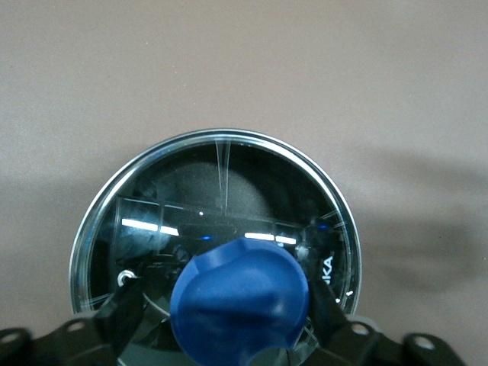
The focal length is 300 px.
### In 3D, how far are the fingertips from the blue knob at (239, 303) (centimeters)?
~3.8 centimeters

